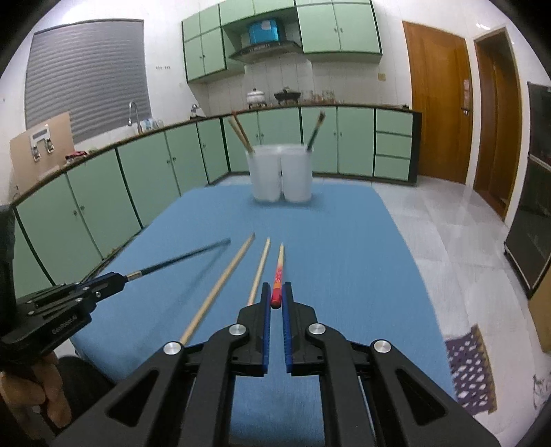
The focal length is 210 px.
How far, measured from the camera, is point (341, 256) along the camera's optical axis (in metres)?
0.31

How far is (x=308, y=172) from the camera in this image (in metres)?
0.45

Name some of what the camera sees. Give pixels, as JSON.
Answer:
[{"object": "red-patterned chopstick", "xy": [279, 268]}, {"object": "purple mat", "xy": [468, 368]}]

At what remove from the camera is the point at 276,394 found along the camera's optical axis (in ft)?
0.51

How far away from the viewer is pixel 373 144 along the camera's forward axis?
5.700 ft

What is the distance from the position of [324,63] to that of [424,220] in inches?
80.53

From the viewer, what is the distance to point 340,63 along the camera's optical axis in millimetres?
1752

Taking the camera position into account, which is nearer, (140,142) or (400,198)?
(140,142)

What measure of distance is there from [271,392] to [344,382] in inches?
6.08

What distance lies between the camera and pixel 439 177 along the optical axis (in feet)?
6.63

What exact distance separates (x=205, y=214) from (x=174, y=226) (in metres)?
0.08

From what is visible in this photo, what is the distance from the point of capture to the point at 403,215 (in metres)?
1.35

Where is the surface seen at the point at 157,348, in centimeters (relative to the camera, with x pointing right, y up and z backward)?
(-14.2, -13.7, -19.6)

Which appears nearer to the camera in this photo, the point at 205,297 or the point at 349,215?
the point at 205,297

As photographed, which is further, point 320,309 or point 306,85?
point 306,85

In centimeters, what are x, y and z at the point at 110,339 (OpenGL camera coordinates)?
(-23.0, -14.7, -19.9)

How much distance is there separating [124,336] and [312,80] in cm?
273.0

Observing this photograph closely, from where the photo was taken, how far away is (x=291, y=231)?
0.38 metres
